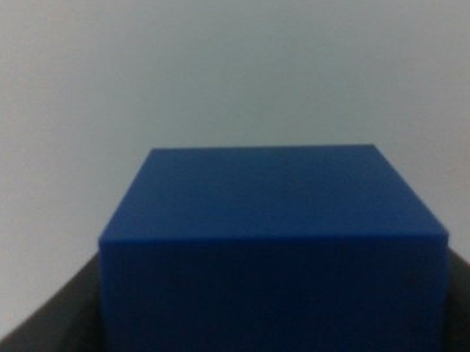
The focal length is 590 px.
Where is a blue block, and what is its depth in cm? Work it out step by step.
Position in the image: (274, 245)
Opposite edges: (100, 255), (447, 252)
Span in the image = √((447 - 100)² + (255 - 252)²) = 347 px
True span ≈ 5.5 cm
Distance from the camera = focal length × true span / span in the image = 590 × 5.5 / 347 = 9.4 cm
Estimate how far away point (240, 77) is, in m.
0.32
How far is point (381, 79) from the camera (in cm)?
32.3
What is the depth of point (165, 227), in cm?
9.8
